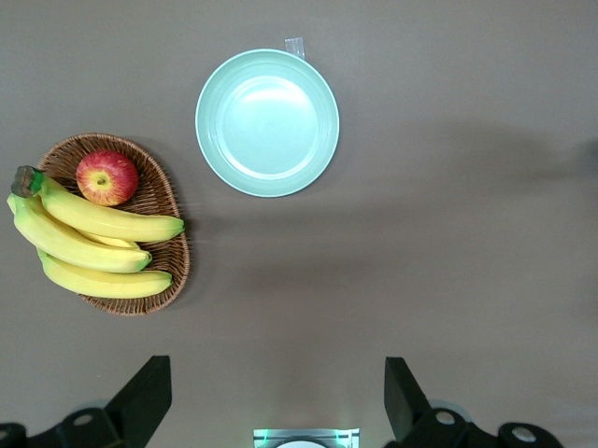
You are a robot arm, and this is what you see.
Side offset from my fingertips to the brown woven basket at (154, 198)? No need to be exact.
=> Something like 8in to the left.
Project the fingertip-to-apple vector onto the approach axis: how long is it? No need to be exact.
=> 13in forward.
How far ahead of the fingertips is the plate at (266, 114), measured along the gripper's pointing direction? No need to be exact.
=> It's 14in.
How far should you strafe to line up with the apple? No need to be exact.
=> It comes to 10in to the left.
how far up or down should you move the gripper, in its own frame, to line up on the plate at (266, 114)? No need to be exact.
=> You'd move 8in up.
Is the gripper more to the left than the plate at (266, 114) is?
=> Nope
